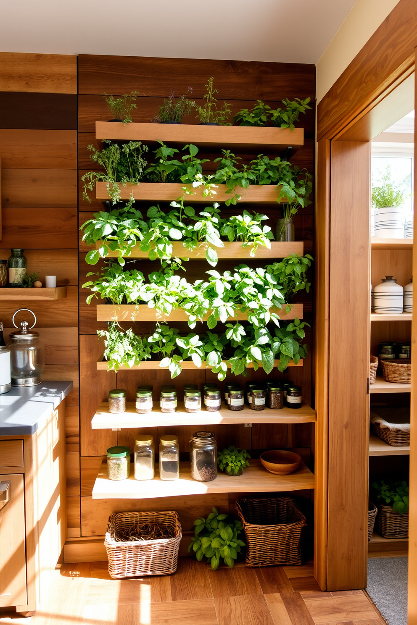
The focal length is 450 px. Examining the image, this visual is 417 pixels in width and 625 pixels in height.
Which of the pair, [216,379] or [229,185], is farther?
[216,379]

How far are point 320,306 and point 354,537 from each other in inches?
44.1

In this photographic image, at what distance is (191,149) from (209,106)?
389 millimetres

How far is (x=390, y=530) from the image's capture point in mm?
2465

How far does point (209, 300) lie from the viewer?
1.99 meters

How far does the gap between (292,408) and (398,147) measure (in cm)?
169

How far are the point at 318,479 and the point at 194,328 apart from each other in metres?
0.97

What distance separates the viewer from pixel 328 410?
2166 millimetres

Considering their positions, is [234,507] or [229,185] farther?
[234,507]

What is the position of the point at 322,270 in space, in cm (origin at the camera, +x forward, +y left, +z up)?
(218, -55, 20)

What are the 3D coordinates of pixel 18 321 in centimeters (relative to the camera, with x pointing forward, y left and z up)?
(232, 97, -5)

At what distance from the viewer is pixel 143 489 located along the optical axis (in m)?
2.11

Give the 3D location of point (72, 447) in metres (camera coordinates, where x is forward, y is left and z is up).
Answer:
(2.37, 0.71, -0.71)

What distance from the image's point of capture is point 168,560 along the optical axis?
7.21 ft

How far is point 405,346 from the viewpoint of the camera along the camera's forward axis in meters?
2.60

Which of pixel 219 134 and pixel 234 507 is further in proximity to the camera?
pixel 234 507

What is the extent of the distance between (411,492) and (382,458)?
1.42 metres

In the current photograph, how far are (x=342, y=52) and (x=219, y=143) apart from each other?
2.14 ft

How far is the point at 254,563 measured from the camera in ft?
7.48

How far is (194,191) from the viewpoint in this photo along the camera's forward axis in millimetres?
2041

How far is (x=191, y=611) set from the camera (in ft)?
6.53
